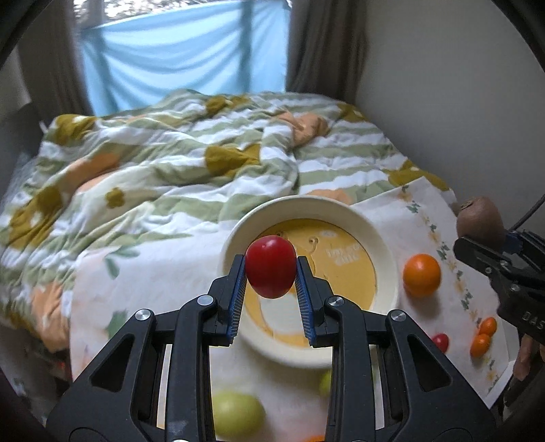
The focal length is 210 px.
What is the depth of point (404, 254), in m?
0.254
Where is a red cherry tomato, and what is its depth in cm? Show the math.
Location: (271, 258)
Endpoints: (245, 266), (296, 266)
Apparent size = 296 - 245 = 51 px
Real size: about 2.6 cm
Depth = focal length * real size / apparent size = 210 * 2.6 / 51 = 10.7 cm
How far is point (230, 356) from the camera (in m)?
0.168
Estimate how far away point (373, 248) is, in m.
0.238
